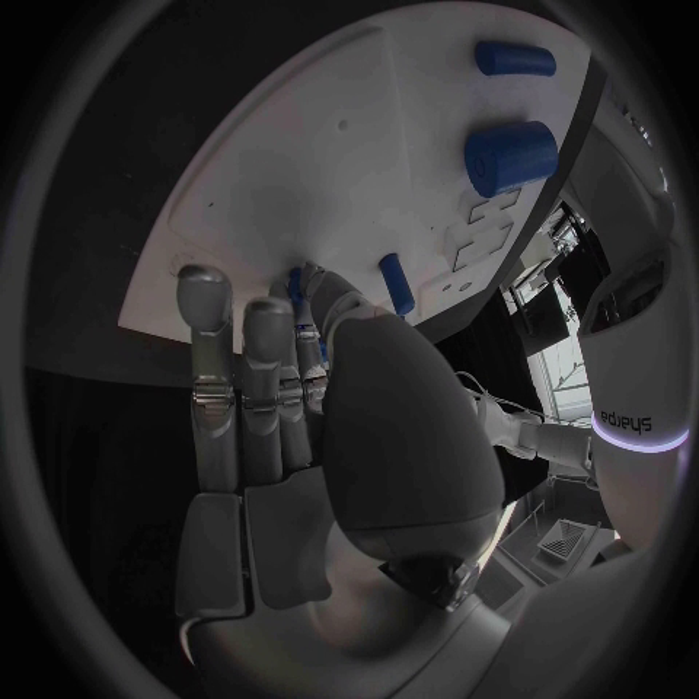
[request] Which has the larger depth value, the spot at pixel column 370, row 155 or the spot at pixel column 372, row 252?
[reply] The spot at pixel column 372, row 252.
[request] Check whether the distance from the camera to the spot at pixel column 412, row 251 exceeds 10 centimetres. Reply YES or NO.
[reply] YES.
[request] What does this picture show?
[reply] A grey robotic hand reaches over a white surface with blue cylinders on it, with a white robot body at the right.
[request] The small blue peg at pixel column 297, row 284 — depth (cm)?
[reply] 11.7 centimetres.
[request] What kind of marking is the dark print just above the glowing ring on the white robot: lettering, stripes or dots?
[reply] Lettering
[request] depth from camera for the board at pixel column 277, row 162
I need it in cm.
[reply] 6.2 centimetres.
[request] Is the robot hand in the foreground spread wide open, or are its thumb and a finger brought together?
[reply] Its thumb and a finger are brought together in a pinch.
